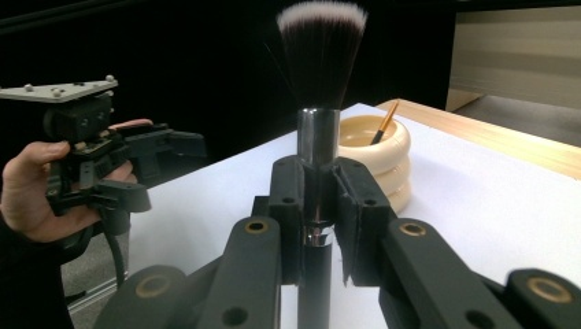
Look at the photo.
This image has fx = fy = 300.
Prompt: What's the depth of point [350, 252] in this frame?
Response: 3.1 in

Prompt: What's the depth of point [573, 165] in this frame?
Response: 14.9 in

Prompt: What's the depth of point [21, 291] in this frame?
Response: 12.4 in

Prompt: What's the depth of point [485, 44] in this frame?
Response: 55.5 in

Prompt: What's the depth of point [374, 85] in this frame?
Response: 48.0 in

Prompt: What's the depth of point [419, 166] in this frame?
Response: 16.3 in

